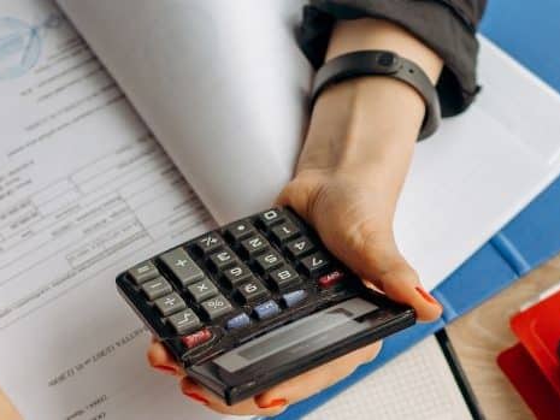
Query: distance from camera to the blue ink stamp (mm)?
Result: 752 mm
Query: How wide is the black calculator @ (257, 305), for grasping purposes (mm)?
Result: 81 mm
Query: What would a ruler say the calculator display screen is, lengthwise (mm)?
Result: 71 mm
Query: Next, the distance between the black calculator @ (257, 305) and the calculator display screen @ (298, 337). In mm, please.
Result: 35 mm
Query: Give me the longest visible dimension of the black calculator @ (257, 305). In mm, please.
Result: 127 mm
